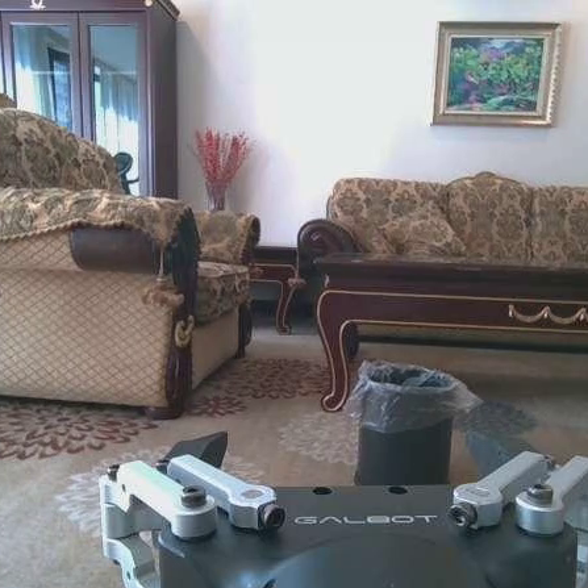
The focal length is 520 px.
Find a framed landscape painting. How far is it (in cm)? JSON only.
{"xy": [496, 66], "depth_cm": 332.2}
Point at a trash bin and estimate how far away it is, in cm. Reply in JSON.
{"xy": [405, 407], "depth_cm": 108.6}
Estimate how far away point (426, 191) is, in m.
3.233
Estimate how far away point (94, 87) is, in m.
3.243
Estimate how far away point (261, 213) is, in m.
3.568
